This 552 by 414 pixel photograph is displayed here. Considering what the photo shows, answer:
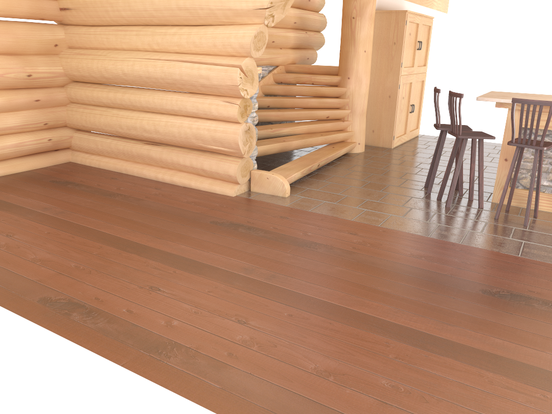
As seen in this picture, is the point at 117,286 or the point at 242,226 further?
the point at 242,226

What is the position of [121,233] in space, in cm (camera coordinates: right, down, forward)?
(-150, 25, 462)

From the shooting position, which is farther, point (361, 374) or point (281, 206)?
point (281, 206)

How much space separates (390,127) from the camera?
8882 mm

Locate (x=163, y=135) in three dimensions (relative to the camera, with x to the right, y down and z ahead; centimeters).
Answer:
(-146, -93, 620)

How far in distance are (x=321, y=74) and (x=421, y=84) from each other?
2639 millimetres

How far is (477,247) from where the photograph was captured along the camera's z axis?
4.54 meters

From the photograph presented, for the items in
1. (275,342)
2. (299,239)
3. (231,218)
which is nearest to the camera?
(275,342)

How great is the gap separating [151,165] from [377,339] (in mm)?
4470

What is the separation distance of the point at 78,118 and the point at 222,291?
4618 millimetres

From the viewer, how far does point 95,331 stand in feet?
9.97

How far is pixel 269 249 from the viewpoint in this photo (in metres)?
4.35

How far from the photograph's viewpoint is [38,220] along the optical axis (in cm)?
487

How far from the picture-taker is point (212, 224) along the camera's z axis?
4911 millimetres

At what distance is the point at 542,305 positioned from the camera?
11.5ft

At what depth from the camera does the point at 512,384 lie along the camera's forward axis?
8.77 ft

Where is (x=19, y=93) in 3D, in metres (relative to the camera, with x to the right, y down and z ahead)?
(-3.45, -1.53, 6.44)

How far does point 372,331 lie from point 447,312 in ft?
2.06

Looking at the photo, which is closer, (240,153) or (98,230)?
(98,230)

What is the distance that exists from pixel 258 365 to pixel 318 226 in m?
2.35

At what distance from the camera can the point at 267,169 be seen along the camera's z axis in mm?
7165

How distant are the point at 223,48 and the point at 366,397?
4.24 meters

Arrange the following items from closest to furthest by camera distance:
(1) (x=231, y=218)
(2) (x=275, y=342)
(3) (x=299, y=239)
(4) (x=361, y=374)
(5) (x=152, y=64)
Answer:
(4) (x=361, y=374) → (2) (x=275, y=342) → (3) (x=299, y=239) → (1) (x=231, y=218) → (5) (x=152, y=64)
